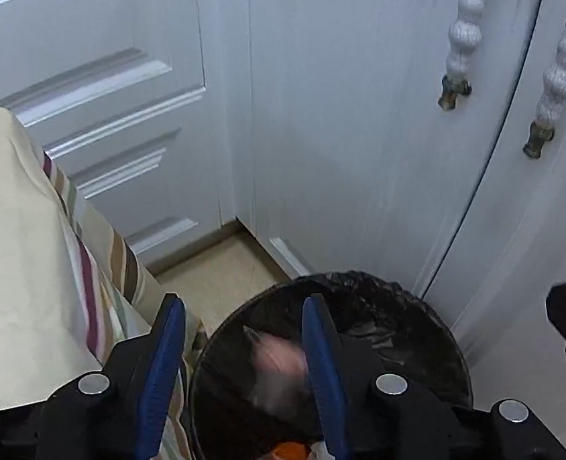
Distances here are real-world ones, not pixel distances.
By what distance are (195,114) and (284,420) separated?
0.441m

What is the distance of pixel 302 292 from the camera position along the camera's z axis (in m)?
0.438

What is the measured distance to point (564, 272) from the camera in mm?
280

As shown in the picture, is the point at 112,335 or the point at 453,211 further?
the point at 453,211

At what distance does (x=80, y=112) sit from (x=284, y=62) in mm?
270

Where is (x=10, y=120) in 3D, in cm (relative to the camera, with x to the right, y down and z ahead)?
(-20.1, -8.0, 25.1)

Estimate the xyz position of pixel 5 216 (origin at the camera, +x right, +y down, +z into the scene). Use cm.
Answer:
(-14.7, -0.5, 18.5)

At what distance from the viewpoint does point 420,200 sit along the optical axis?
1.270ft

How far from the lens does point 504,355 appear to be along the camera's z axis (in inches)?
14.80

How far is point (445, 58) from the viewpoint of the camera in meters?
0.282

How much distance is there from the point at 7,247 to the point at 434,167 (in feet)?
1.094

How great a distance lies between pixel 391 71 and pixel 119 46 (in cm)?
33.1

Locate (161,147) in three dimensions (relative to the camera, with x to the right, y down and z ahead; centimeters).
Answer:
(-18.3, -12.3, 59.7)

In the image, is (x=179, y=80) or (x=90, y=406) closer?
(x=90, y=406)

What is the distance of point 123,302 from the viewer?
0.255m

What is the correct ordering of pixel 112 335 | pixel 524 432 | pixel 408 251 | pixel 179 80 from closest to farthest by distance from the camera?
pixel 524 432
pixel 112 335
pixel 408 251
pixel 179 80

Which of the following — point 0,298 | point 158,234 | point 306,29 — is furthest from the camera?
point 158,234

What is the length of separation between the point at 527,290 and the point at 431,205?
12.3 centimetres

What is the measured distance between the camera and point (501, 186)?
0.302 meters

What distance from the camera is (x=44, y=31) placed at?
1.220 ft

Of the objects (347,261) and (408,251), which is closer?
(408,251)

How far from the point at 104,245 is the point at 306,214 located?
0.997 feet

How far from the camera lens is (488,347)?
15.43 inches
